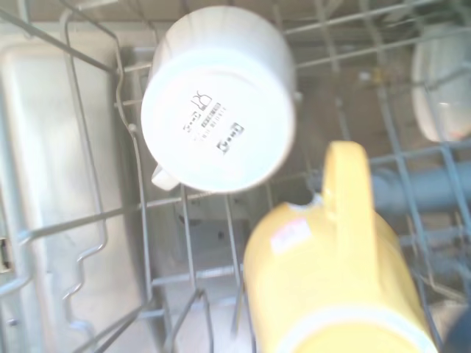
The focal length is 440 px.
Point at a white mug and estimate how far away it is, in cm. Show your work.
Position in the image: (218, 95)
Edges: (143, 98), (294, 100)
Apparent span = sqrt((294 - 143)^2 + (100 - 98)^2) = 151 px
Real span: about 8.1 cm
Depth = focal length * real span / apparent span = 440 * 8.1 / 151 = 23.6 cm
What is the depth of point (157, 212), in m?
0.449
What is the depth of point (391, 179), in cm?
31.1
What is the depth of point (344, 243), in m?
0.216
